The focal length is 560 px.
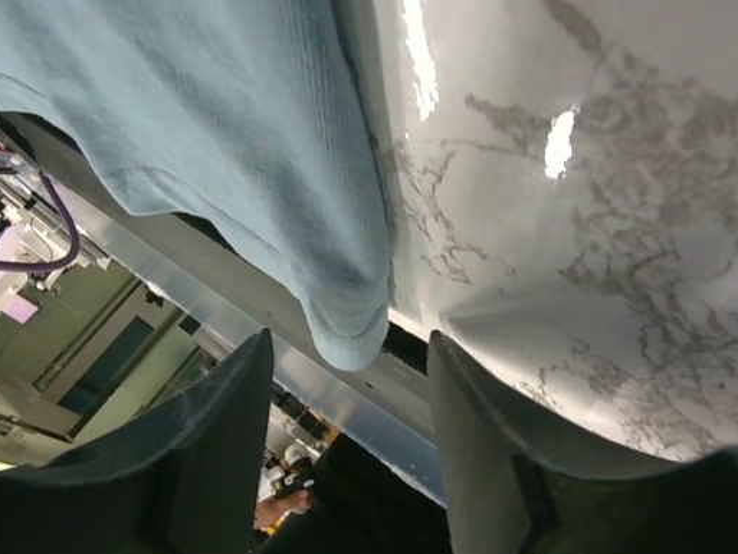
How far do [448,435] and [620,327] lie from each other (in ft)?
0.147

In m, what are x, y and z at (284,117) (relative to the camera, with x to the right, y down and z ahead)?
(-0.014, -0.026, 0.090)

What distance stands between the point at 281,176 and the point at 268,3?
0.134 ft

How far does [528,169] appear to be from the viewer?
7.5 cm

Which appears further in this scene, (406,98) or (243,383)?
(243,383)

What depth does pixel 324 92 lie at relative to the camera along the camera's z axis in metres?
0.083

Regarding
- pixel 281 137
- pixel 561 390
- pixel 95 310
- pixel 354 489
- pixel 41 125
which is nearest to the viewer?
pixel 281 137

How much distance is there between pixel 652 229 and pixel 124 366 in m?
5.214

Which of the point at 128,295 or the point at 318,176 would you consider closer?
the point at 318,176

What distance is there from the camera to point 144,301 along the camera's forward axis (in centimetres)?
465.6

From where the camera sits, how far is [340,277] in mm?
127

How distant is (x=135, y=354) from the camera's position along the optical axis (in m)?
4.785

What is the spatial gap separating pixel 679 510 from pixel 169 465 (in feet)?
0.180

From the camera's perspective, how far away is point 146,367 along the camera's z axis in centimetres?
483.6

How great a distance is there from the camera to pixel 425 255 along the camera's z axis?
12.1 centimetres

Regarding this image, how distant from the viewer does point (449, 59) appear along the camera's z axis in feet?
0.221

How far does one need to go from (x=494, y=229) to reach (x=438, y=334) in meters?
0.053

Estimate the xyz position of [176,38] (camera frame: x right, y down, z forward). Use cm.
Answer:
(-3.3, -4.0, 9.3)

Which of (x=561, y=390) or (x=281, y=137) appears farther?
(x=561, y=390)

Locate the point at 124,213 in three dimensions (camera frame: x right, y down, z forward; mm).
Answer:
(-158, -41, 359)

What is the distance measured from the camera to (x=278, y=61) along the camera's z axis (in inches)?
3.07

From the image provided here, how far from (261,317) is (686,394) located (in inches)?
10.31

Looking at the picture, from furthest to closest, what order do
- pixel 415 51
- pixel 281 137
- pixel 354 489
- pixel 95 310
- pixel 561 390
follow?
pixel 95 310 → pixel 354 489 → pixel 561 390 → pixel 281 137 → pixel 415 51
